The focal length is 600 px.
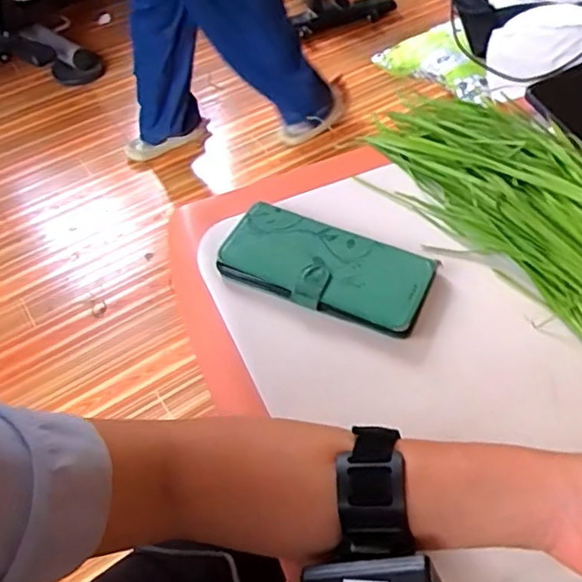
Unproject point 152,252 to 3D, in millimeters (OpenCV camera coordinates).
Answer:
(-329, -92, 1421)

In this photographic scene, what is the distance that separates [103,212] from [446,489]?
1.362m

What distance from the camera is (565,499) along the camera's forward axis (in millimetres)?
288

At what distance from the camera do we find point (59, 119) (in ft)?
5.534

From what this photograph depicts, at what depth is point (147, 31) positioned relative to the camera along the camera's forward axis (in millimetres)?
1399

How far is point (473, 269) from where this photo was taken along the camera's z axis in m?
0.479

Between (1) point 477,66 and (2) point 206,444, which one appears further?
(1) point 477,66

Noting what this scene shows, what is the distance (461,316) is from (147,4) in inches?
46.74

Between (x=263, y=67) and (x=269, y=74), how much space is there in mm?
24

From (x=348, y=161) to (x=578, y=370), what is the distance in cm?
27.5

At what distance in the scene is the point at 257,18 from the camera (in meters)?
1.425

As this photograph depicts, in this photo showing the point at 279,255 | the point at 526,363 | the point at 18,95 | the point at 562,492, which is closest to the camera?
the point at 562,492

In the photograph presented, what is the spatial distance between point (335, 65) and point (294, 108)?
369mm

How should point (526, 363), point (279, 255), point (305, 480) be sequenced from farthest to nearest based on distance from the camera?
point (279, 255)
point (526, 363)
point (305, 480)

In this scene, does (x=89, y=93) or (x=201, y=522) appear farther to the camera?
(x=89, y=93)

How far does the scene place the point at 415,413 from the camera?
0.418 m

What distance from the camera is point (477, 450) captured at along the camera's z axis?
31.8cm

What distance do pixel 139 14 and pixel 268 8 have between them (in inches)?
11.81

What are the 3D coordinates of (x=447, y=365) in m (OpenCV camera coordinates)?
(0.113, 0.054, 0.431)

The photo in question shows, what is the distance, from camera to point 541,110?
1.946 feet

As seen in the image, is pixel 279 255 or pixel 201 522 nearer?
pixel 201 522

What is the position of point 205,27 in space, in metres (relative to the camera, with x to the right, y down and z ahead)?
(-0.202, -0.626, 1.425)

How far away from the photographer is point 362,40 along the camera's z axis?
76.29 inches
